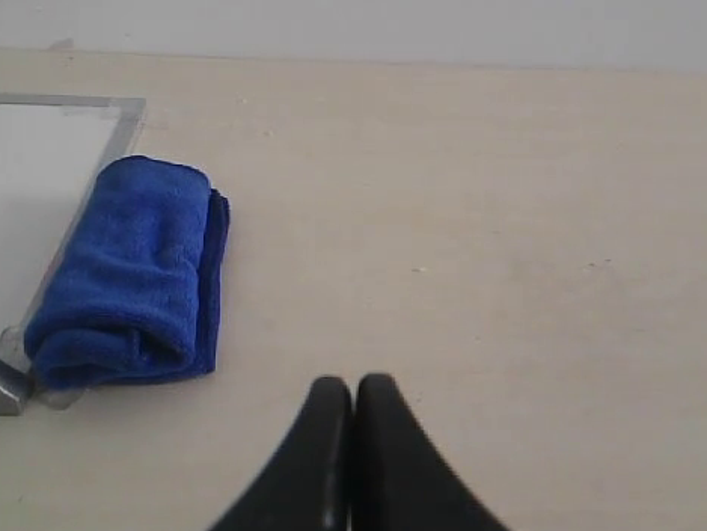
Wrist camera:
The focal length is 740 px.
Find the depth of the spot at pixel 499,270.
A) 0.259 m
B) 0.156 m
C) 0.430 m
D) 0.713 m
Answer: C)
Determine the distance from the spot at pixel 128,61 to the blue cloth at 130,278.
A) 1.523 m
B) 0.729 m
C) 0.349 m
D) 3.182 m
Answer: C)
Compare the spot at pixel 306,492 with the blue cloth at 130,278: which one is closer to the camera?
A) the blue cloth at 130,278
B) the spot at pixel 306,492
Answer: B)
Out of the spot at pixel 128,61 and the spot at pixel 508,291, which is closer in?
A) the spot at pixel 508,291
B) the spot at pixel 128,61
Answer: A)
Ranking the spot at pixel 605,127 and the spot at pixel 641,481 by distance from the camera, which comes out farther?
A) the spot at pixel 605,127
B) the spot at pixel 641,481
Answer: A)
how far between the spot at pixel 312,346 and the spot at pixel 306,492
A) 0.143 m
B) 0.294 m
Answer: B)
Checking: how far is the spot at pixel 312,346 from my camera right now?
A) 0.235 m
B) 0.602 m
C) 0.376 m
Answer: C)
